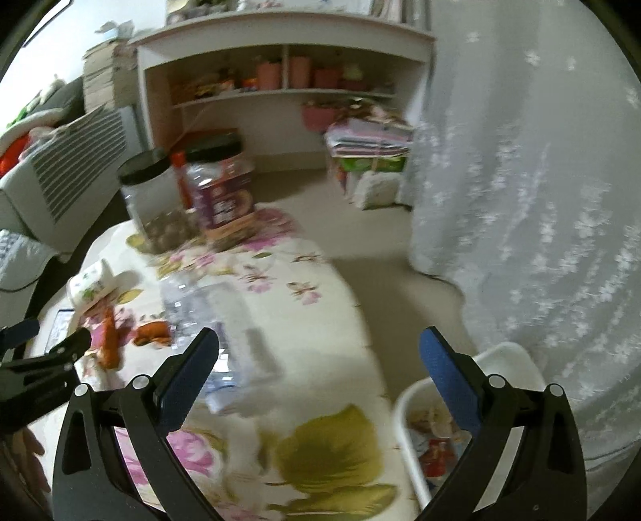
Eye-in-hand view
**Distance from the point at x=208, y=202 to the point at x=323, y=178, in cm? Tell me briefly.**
The point at x=323, y=178 and the point at x=208, y=202 are 93.8 centimetres apart.

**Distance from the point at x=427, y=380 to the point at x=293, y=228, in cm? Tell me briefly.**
The point at x=293, y=228 and the point at x=427, y=380 are 32.1 centimetres apart.

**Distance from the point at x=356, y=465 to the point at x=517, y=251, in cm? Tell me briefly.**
The point at x=517, y=251 and the point at x=356, y=465 are 45.0 centimetres apart.

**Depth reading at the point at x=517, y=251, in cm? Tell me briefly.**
The point at x=517, y=251 lies at roughly 36.7 centimetres from the camera.

